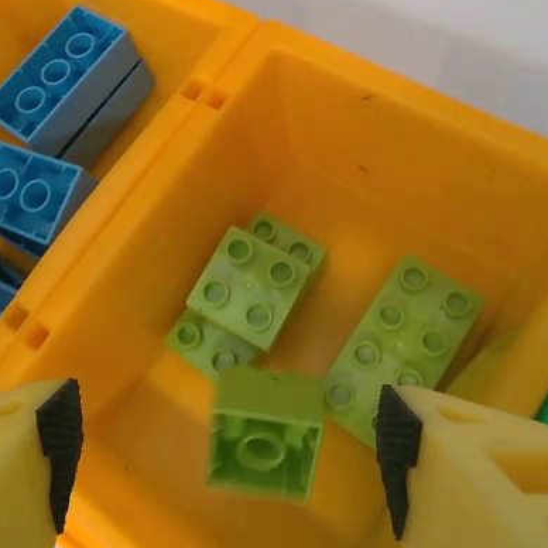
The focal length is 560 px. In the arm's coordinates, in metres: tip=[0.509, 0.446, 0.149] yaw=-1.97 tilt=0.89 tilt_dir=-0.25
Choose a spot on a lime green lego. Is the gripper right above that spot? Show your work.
Lime green lego: at (264, 448)
Going straight down, the gripper lands at: (267, 424)
Offset right in the picture ~ -0.002 m
Offset up in the picture ~ -0.005 m
Picture right, in the arm's axes = (cos(yaw), sin(yaw)) = (cos(-1.97), sin(-1.97)) = (-0.389, -0.921)
Picture up, in the arm's axes = (-sin(yaw), cos(yaw)) = (0.921, -0.389)
Move = offset right * picture right + offset up * picture up = -0.002 * (-0.389, -0.921) + (-0.005) * (0.921, -0.389) = (-0.004, 0.004) m
New position = tip + move = (0.509, 0.446) + (-0.004, 0.004) = (0.505, 0.450) m
Length of the move = sqrt((-0.004)**2 + 0.004**2) = 0.006 m
Lined up (within 0.02 m)? 0.006 < 0.02, so yes
